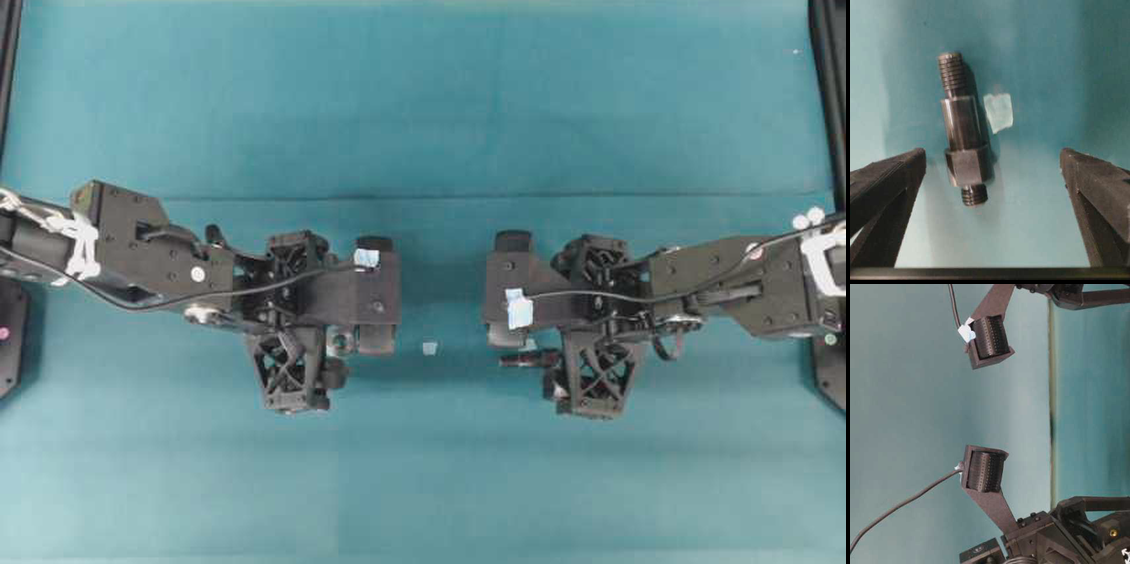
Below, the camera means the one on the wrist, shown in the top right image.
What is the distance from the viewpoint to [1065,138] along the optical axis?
0.15m

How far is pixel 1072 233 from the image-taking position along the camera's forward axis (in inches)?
6.70

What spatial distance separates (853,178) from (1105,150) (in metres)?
0.10

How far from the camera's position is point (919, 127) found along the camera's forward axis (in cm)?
15.3

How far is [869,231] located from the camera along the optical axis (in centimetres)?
11.5

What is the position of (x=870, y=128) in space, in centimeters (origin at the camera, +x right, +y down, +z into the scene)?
(-4.8, -0.5, 15.4)

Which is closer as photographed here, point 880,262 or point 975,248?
point 880,262

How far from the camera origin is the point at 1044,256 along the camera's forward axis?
6.83 inches

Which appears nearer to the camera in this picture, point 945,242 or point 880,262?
point 880,262

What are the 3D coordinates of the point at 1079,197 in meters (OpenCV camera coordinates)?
(0.031, 0.020, 0.132)

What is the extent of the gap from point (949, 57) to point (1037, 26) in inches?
1.40

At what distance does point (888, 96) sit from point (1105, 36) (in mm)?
87

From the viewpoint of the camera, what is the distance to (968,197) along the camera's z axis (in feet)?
0.51

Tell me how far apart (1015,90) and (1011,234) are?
0.07m

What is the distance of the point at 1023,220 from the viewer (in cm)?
16.7

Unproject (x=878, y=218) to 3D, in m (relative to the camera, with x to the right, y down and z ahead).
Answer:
(-0.035, 0.025, 0.120)

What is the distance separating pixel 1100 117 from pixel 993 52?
50 mm

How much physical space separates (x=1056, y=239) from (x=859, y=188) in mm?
102

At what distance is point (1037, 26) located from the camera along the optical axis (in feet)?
0.47

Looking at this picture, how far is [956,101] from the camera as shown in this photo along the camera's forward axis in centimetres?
14.0
